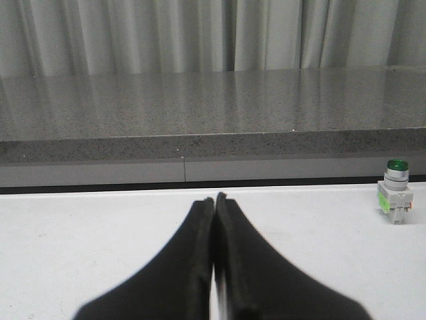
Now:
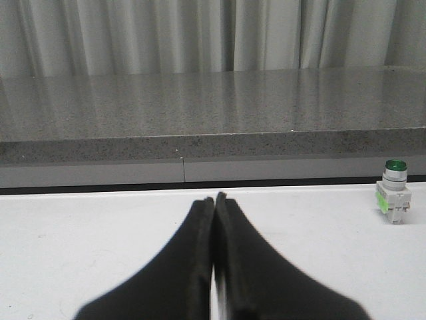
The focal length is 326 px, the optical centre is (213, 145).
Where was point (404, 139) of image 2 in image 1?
[405, 138]
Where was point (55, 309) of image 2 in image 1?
[55, 308]
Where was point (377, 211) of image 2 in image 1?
[378, 210]
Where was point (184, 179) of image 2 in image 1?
[185, 179]
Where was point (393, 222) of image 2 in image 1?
[394, 222]
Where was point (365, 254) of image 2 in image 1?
[366, 254]
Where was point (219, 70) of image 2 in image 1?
[220, 69]
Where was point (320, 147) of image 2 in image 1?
[321, 147]
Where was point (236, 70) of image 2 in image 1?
[237, 70]
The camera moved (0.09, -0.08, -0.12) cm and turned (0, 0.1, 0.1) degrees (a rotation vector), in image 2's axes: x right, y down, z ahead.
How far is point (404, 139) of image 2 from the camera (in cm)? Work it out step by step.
In image 1: (405, 138)
Lens distortion: small
With the camera's turn undone = (405, 138) rotated by (0, -0.1, -0.1) degrees = (404, 138)
Parallax in y = 138 - 139 = -1 px, too small to triangulate
Estimated depth ≈ 50.1 cm
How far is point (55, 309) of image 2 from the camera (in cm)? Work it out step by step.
In image 1: (55, 308)
Lens distortion: small
With the camera's turn undone = (55, 308) rotated by (0, -0.1, -0.1) degrees = (55, 308)
Parallax in y = 308 - 309 = -1 px, too small to triangulate
Estimated depth ≈ 32.8 cm
